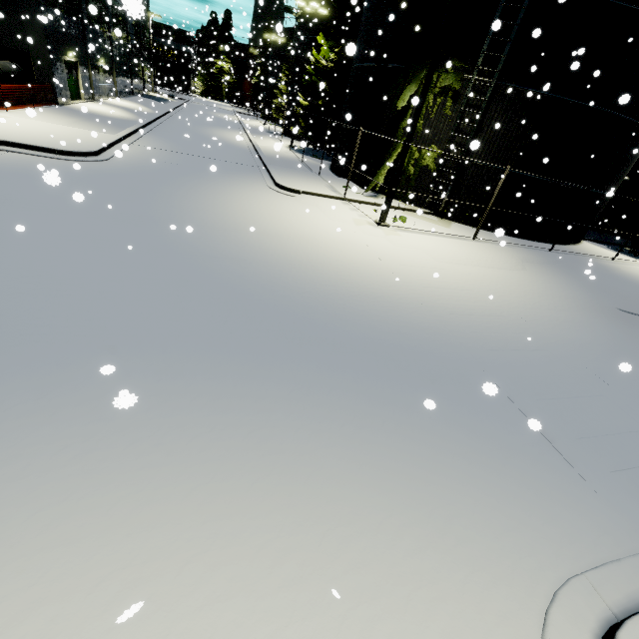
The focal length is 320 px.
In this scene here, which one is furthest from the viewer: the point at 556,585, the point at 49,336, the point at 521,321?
the point at 521,321

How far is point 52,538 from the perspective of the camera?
9.03ft

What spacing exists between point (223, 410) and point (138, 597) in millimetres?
1943

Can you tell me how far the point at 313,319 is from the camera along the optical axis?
21.3ft

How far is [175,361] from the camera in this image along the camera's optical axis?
472 centimetres

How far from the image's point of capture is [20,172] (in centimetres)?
988

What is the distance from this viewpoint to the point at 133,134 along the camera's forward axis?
61.0ft

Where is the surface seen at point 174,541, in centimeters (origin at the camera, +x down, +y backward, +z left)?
(202, -291, 132)

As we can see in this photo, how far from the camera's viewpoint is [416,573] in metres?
3.11

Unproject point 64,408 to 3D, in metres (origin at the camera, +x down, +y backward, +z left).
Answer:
(1.05, -3.75, 2.99)

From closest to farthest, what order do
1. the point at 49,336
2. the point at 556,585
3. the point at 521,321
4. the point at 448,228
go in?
the point at 556,585, the point at 49,336, the point at 521,321, the point at 448,228

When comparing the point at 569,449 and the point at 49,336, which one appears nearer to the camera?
the point at 49,336

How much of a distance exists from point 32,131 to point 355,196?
14308 mm

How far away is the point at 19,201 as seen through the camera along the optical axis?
26.8 ft

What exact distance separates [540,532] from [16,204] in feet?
40.2

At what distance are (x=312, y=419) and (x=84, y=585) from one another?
2.66m

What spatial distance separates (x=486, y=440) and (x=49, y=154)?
16.4 meters

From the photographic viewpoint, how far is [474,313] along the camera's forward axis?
8430 mm

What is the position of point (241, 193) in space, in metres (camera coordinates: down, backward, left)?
(-5.25, -13.28, 3.26)

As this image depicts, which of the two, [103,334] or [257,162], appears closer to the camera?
[103,334]

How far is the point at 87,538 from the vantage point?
2.80 meters

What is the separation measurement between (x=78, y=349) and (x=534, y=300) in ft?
38.7

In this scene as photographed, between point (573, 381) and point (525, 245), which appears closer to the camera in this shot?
point (573, 381)
